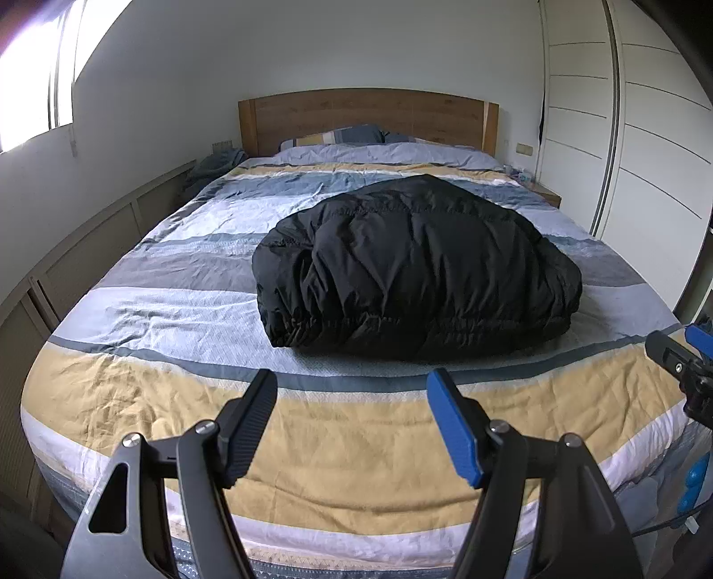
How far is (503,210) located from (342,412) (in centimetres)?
39.0

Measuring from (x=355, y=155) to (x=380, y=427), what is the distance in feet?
4.631

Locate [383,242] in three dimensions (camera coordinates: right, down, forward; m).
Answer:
(0.033, -0.067, 0.318)

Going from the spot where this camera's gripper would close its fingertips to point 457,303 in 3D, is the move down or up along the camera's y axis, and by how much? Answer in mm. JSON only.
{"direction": "up", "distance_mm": 30}

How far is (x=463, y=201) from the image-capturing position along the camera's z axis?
0.381m

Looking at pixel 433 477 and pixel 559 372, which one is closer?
pixel 433 477

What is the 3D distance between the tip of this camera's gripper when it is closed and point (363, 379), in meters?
0.203

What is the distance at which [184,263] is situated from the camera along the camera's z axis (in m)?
0.539

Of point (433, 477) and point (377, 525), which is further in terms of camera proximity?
point (433, 477)

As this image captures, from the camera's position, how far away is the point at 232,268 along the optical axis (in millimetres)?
514

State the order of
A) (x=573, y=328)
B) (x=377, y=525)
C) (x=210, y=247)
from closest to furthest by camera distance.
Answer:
1. (x=377, y=525)
2. (x=573, y=328)
3. (x=210, y=247)

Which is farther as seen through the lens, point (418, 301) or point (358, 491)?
point (418, 301)

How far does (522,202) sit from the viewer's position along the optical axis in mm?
908

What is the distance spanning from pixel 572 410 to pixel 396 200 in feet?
1.266

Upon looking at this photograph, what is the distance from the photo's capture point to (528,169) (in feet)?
5.422

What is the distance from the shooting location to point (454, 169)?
1290 millimetres

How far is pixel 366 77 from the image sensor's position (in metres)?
1.306

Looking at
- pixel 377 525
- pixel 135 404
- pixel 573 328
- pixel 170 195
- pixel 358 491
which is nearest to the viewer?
pixel 377 525

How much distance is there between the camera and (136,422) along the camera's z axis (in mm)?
247

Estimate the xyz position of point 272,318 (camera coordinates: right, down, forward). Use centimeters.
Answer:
(-9.9, 2.2, 31.8)

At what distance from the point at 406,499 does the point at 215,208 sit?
96.3 centimetres

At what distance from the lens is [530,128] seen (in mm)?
1448

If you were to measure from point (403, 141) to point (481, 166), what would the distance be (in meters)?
0.496

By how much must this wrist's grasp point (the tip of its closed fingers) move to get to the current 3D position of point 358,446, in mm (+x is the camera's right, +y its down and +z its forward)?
(4, 118, 128)

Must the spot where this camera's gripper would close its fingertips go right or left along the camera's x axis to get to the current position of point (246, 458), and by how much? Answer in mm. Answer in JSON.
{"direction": "left", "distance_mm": 35}

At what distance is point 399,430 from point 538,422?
0.568ft

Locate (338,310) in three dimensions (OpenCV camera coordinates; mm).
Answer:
(-18, 11, 302)
